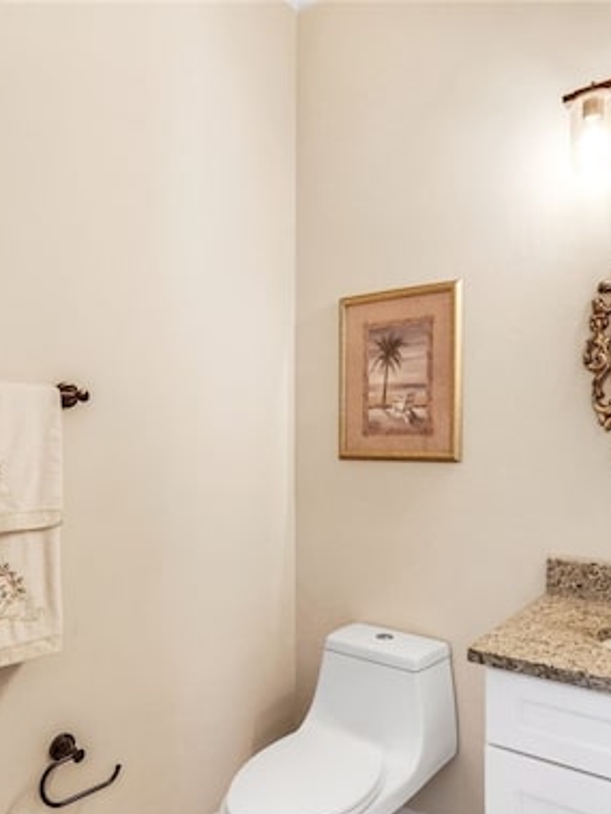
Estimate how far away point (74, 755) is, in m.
1.490
